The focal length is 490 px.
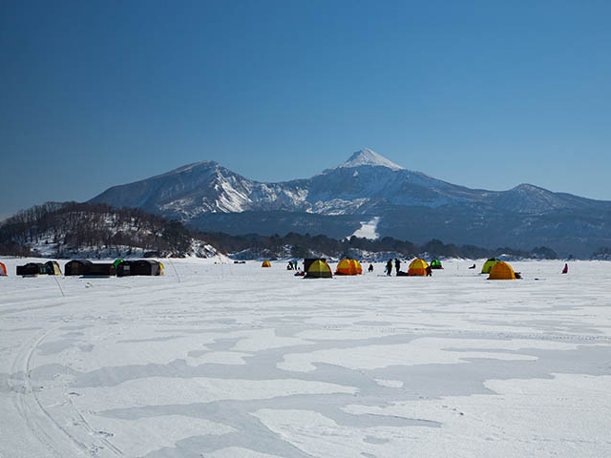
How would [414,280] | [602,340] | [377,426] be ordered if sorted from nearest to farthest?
[377,426]
[602,340]
[414,280]

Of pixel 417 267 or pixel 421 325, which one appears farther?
pixel 417 267

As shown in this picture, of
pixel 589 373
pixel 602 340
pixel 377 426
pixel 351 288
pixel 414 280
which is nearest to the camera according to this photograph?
pixel 377 426

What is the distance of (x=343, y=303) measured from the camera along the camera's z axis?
19.6 metres

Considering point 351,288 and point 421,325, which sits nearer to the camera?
point 421,325

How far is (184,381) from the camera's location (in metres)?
7.44

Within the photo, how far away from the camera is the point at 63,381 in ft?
24.4

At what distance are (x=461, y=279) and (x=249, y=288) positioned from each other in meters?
19.2

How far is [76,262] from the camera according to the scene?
159 ft

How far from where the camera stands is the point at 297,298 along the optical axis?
2249 cm

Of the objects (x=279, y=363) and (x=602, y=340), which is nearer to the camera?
(x=279, y=363)

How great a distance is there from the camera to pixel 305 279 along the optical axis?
40.2m

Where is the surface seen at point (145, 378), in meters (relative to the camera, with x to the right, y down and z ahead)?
(-2.49, 2.33, 7.63)

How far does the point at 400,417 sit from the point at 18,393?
5.16 meters

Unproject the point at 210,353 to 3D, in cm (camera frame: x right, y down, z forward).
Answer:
(-187, 245, 960)

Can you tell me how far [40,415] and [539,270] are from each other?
231 ft

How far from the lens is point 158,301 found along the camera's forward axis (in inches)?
846

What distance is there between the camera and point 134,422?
5.60 metres

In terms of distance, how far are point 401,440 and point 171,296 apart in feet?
67.8

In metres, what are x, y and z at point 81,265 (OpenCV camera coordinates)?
(-21.87, 3.61, 47.87)

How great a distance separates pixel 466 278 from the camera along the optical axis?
41.5m

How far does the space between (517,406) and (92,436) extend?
4.96 meters

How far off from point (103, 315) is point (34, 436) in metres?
11.4
